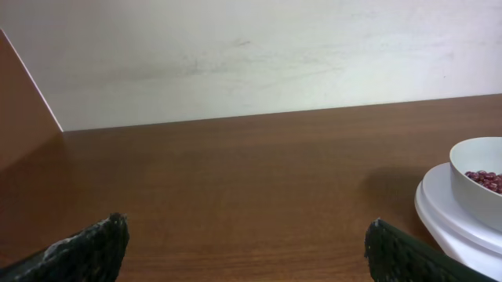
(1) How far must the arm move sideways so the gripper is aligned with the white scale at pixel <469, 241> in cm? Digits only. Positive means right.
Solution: 20.6
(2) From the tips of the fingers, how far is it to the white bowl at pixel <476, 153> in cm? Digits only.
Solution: 32.5
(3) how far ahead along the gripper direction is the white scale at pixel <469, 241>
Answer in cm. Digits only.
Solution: 10.2
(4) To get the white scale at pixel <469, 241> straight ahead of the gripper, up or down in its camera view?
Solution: down
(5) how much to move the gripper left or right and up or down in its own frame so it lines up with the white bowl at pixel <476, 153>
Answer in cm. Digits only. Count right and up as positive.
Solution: (25.9, -6.7)
